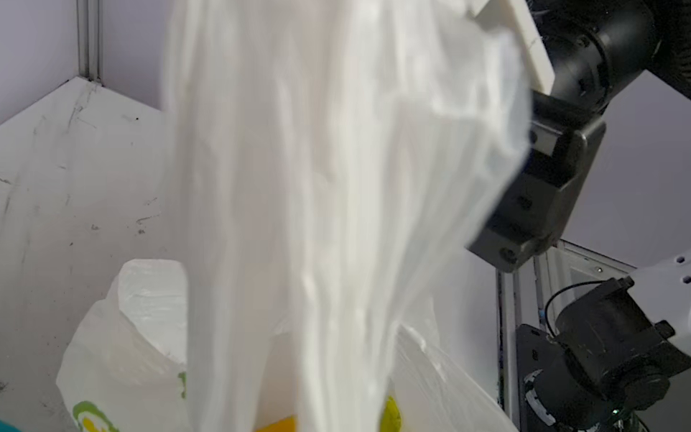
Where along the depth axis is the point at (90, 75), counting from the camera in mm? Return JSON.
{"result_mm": 794}
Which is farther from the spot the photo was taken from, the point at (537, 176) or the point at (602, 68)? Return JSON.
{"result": "point at (602, 68)"}
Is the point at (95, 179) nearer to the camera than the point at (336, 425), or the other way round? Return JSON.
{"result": "point at (336, 425)"}
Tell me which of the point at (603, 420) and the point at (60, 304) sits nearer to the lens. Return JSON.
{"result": "point at (60, 304)"}
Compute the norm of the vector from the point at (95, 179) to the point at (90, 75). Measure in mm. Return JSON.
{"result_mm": 305}
